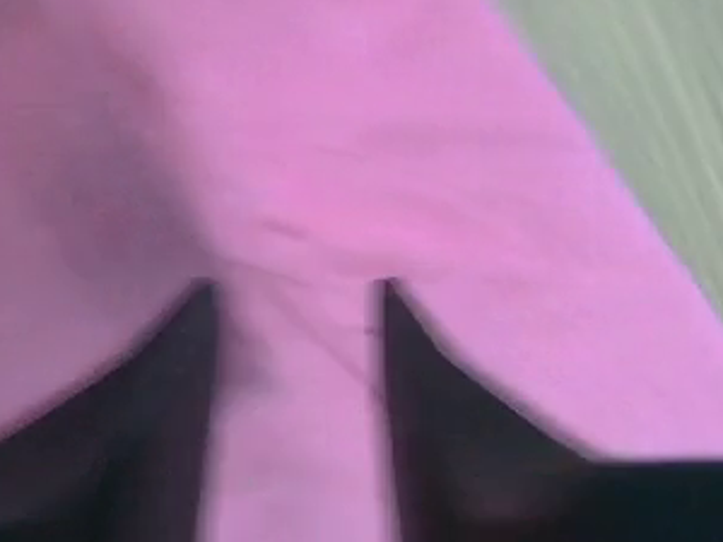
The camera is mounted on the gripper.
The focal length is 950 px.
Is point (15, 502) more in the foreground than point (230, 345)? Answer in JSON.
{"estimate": true}

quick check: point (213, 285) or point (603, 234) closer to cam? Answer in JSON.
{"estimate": "point (213, 285)"}

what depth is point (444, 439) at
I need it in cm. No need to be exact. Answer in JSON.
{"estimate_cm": 9}

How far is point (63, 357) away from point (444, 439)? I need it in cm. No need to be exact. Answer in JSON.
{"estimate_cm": 14}

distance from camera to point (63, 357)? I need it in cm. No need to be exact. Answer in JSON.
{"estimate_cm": 21}

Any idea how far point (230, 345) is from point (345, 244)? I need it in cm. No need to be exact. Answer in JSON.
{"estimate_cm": 4}

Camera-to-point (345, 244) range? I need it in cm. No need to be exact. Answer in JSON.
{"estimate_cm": 24}

